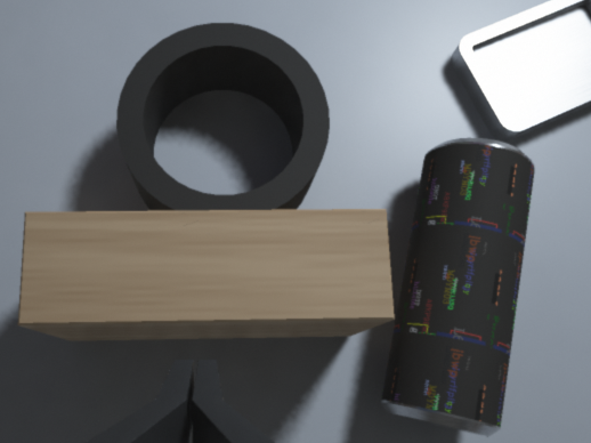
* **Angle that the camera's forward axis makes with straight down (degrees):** 16°
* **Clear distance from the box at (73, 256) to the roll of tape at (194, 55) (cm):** 0.5 centimetres
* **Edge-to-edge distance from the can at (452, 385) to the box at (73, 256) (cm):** 1.6 centimetres
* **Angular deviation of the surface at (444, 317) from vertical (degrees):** 63°
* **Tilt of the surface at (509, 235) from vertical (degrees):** 65°
